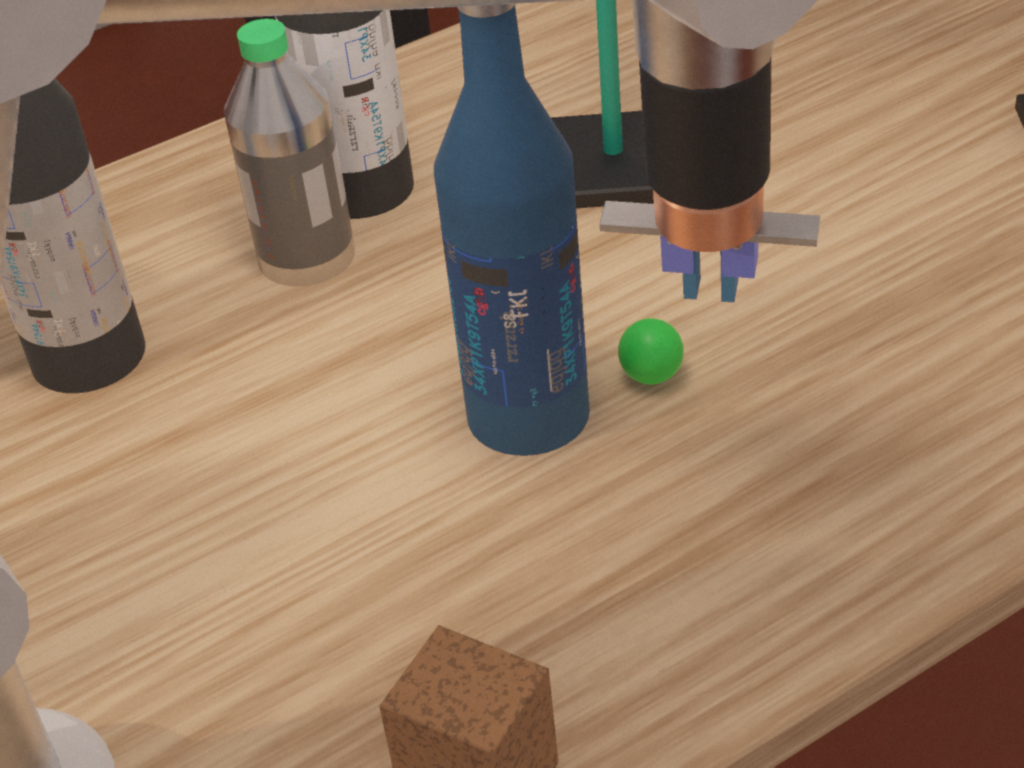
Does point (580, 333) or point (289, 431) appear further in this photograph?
point (289, 431)

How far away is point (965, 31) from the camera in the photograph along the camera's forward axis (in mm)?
1324

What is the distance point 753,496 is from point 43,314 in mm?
447

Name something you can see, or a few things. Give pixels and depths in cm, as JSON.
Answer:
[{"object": "bottle", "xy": [287, 162], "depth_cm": 108.5}]

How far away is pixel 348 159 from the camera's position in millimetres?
1171

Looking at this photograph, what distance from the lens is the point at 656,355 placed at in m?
1.023

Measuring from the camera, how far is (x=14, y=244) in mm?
1009

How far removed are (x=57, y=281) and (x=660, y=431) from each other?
1.238 ft

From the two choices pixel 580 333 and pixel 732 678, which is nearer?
pixel 732 678

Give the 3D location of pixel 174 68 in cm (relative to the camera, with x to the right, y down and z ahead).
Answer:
(-63.8, -59.7, 319.9)

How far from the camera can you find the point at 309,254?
1.135 metres

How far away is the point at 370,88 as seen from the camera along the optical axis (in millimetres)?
1140

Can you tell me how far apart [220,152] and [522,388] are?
42.0 cm

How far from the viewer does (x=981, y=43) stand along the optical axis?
1.310 m

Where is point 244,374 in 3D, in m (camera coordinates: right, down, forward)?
(-0.172, -0.006, 1.089)

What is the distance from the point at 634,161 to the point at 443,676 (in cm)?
51.7

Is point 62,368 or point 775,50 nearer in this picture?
point 62,368

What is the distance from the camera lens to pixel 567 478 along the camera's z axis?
3.270 ft
